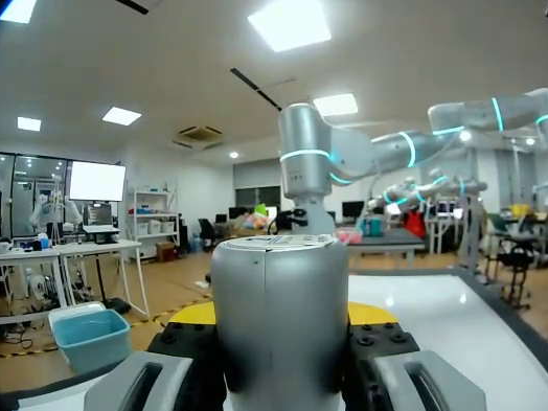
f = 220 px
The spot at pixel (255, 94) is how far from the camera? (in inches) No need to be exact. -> The spot at pixel (255, 94) sits about 111 inches away.
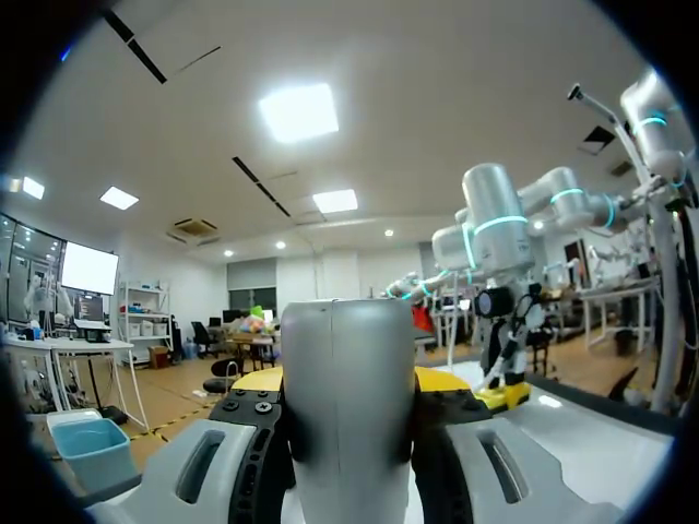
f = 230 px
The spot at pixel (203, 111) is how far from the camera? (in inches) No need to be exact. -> The spot at pixel (203, 111) sits about 52 inches away.
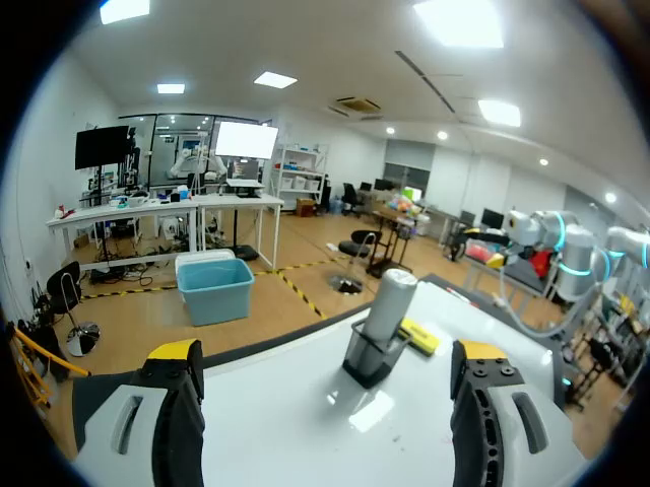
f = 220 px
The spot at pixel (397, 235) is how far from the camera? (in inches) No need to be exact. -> The spot at pixel (397, 235) sits about 119 inches away.
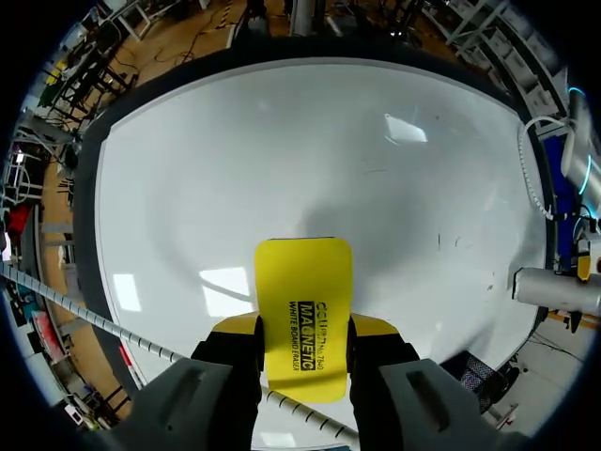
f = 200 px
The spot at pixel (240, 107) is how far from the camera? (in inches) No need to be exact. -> The spot at pixel (240, 107) sits about 7 inches away.
